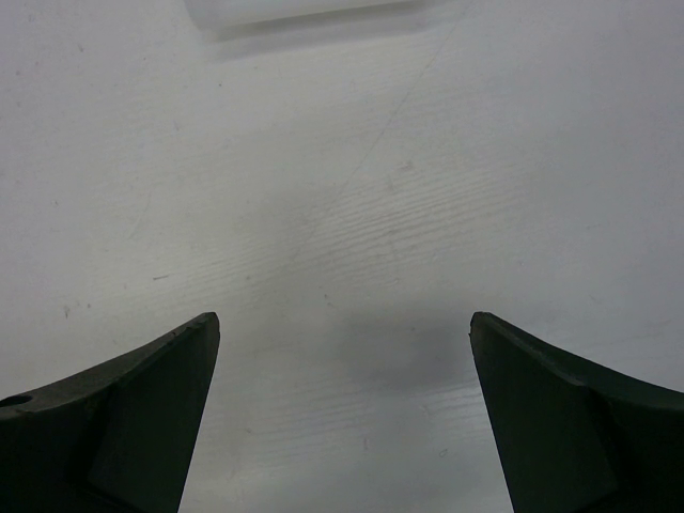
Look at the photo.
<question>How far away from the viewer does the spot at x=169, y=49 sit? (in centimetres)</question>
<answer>23.5 centimetres, roughly.</answer>
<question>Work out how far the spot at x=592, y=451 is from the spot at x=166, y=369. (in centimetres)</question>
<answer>About 9.5 centimetres apart.</answer>
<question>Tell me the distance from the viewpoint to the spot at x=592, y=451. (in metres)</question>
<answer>Approximately 0.076 metres.</answer>
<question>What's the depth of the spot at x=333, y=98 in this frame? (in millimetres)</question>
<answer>Its depth is about 222 millimetres.</answer>
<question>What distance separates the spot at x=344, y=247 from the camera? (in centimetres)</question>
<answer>Estimated at 21.9 centimetres.</answer>
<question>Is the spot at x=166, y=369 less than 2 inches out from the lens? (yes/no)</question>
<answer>No.</answer>
